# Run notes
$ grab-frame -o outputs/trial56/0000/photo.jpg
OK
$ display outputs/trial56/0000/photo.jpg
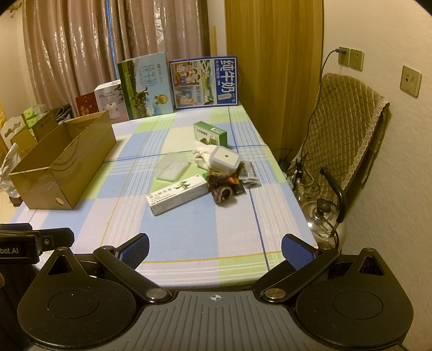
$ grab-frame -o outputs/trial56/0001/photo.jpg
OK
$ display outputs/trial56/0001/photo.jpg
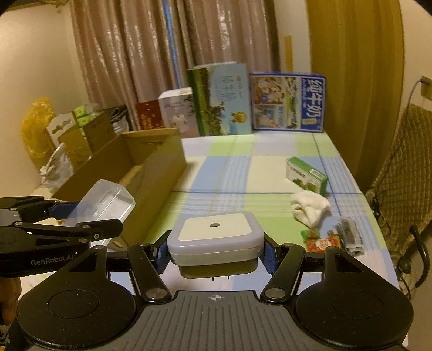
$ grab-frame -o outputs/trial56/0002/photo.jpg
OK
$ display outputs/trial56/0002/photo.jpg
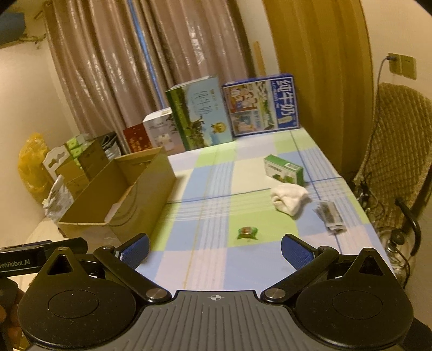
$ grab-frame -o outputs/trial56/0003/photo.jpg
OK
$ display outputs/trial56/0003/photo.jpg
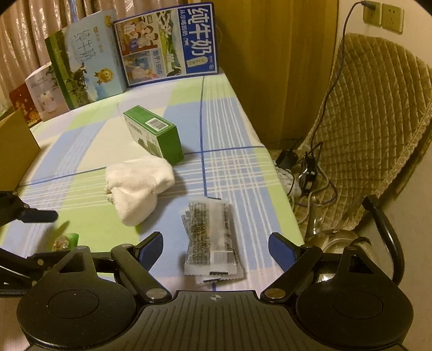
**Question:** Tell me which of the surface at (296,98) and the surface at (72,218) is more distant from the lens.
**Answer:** The surface at (296,98).

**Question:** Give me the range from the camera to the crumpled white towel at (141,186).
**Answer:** Approx. 8.0 in.

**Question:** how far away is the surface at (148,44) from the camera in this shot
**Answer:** Approx. 17.3 in.

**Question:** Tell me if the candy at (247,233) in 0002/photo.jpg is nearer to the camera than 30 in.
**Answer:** Yes.

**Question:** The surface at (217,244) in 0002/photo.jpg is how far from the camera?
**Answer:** Approx. 16.5 in.

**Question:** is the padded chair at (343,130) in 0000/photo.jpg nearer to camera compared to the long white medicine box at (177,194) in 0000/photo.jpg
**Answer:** No.

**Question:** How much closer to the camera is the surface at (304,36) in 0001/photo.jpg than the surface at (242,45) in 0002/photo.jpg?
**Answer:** 27.3 in.

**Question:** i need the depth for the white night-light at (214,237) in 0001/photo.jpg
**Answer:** Approx. 4.3 in.

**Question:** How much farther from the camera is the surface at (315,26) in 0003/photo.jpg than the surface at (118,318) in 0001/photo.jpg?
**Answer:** 17.7 in.

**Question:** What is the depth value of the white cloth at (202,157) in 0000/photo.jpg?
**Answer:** Approx. 19.0 in.

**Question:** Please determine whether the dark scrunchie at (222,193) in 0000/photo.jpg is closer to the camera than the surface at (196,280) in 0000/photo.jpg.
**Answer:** No.

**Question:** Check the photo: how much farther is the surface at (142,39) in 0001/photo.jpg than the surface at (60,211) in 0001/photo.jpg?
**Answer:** Approx. 44.0 in.

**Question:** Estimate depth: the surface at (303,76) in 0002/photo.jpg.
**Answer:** Approx. 28.5 in.

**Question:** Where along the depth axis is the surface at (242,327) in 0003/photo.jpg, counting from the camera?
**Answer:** Approx. 1.7 in.

